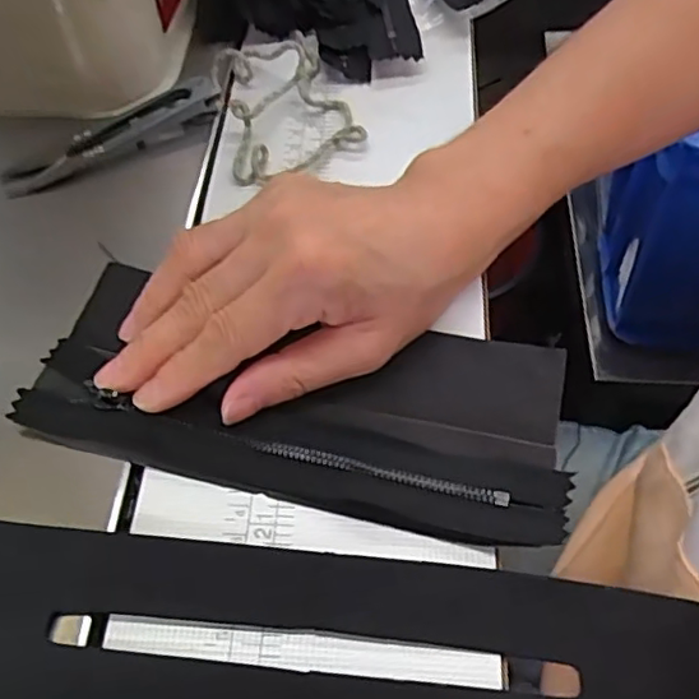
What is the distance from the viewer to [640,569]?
0.292 m

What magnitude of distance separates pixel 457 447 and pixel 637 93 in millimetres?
168

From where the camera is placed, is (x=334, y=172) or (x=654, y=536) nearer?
(x=654, y=536)

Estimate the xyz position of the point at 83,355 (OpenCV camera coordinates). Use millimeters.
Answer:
(-100, 2, 273)

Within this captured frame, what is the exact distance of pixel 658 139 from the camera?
0.322 meters

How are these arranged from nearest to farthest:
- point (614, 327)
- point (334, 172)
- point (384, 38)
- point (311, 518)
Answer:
point (311, 518) < point (334, 172) < point (384, 38) < point (614, 327)

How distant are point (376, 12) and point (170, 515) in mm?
292

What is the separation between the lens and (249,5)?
0.385m

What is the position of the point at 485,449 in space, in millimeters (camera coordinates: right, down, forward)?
(45, 34, 242)

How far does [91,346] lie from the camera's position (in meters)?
0.276

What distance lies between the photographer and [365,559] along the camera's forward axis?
0.225 meters

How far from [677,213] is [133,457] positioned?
37.5cm

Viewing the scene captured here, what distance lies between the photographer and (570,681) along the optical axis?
0.677 ft

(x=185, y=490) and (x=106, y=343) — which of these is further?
(x=106, y=343)

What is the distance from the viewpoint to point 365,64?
0.371 metres

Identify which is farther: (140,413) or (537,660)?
(140,413)

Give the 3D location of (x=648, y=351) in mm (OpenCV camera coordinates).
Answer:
(235, 2, 575)

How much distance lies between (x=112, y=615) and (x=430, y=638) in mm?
97

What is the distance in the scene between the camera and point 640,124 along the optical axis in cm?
30.6

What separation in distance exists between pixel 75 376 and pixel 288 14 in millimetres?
231

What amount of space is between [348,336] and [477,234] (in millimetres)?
63

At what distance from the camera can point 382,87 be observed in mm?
368

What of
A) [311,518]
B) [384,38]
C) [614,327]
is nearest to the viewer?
[311,518]
